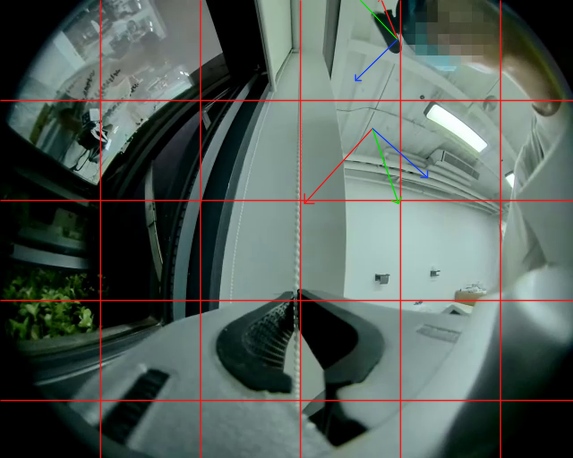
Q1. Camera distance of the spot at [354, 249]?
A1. Approximately 1.69m.

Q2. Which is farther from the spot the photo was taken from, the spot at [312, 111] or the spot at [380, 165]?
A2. The spot at [380, 165].

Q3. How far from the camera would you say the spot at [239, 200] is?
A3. Approximately 0.26m.

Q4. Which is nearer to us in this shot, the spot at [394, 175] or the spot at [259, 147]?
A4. The spot at [259, 147].

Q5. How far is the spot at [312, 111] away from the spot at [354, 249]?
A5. Approximately 1.71m.

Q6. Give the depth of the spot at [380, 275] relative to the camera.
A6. Approximately 1.53m.

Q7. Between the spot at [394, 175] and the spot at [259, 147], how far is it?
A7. Approximately 2.11m.

